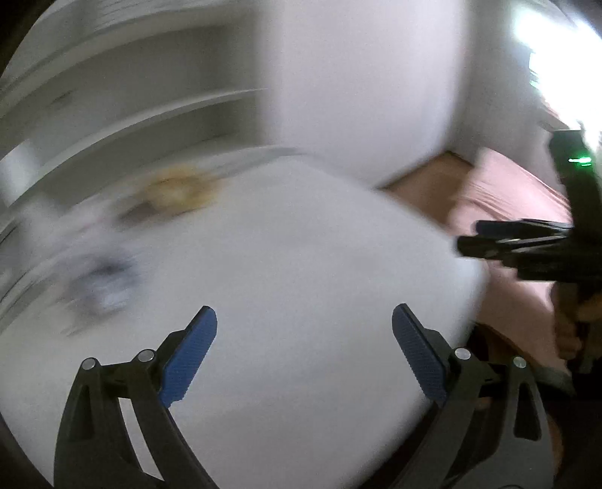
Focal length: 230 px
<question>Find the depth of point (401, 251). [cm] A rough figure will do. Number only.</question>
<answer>25</answer>
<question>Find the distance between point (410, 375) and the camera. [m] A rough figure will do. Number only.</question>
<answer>0.15</answer>
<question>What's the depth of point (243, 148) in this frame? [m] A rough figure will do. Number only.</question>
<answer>0.42</answer>
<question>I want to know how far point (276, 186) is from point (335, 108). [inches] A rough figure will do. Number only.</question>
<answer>25</answer>
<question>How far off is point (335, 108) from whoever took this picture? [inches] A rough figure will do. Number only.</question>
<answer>30</answer>
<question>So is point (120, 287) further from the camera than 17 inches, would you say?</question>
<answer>no</answer>
